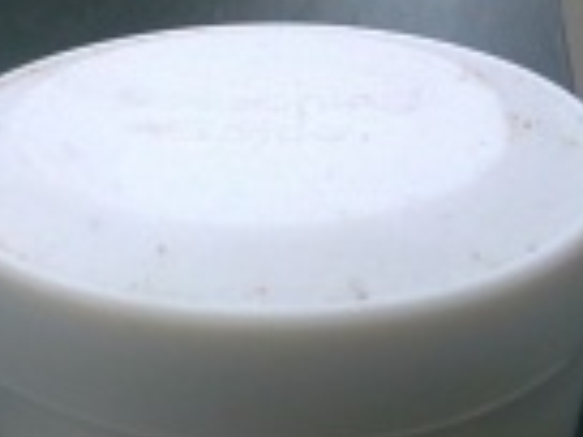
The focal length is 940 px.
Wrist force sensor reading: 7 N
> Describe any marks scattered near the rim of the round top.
There are small brownish specks scattered near the rim.
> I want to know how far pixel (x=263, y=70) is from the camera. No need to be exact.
8 centimeters
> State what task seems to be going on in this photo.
The camera seems to be viewing a round white object up close, but the exact task isn't clear.
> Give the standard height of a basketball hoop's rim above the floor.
10 feet (about 3.05 m)
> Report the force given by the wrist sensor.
The wrist sensor reads 7 N.
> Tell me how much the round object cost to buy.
I can't tell what it cost from the photo.
